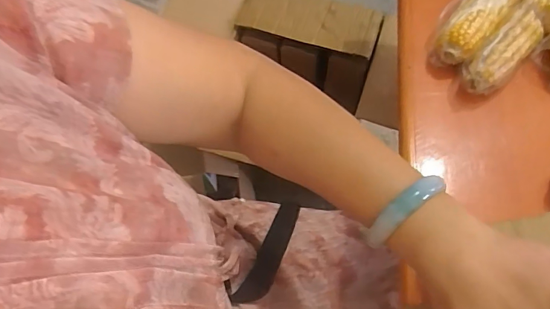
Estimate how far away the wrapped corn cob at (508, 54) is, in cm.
44.8
